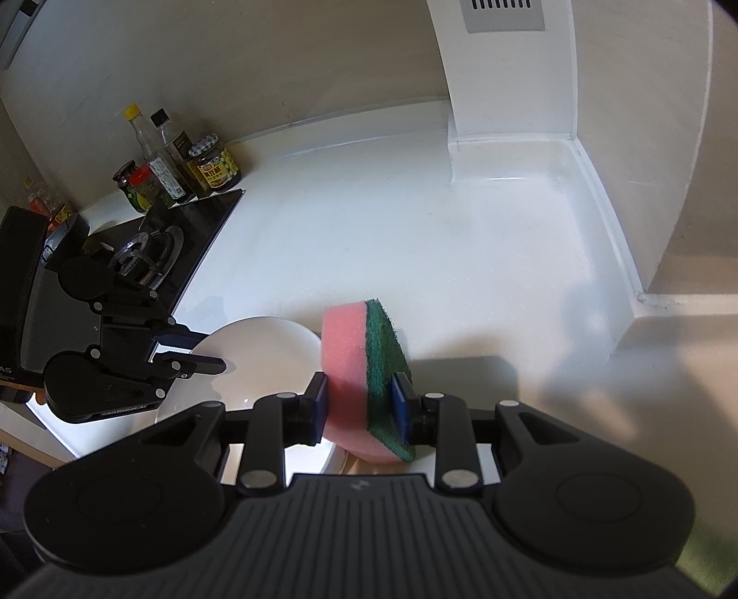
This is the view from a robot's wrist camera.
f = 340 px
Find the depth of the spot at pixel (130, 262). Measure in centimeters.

42.9 centimeters.

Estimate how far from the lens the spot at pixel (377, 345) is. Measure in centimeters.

13.4 centimeters.

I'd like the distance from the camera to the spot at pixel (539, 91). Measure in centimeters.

28.1 centimeters.

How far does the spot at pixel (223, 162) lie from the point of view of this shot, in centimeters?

53.4 centimeters.

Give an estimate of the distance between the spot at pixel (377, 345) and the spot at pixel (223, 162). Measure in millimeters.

542 millimeters.

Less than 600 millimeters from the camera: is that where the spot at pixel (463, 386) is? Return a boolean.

True

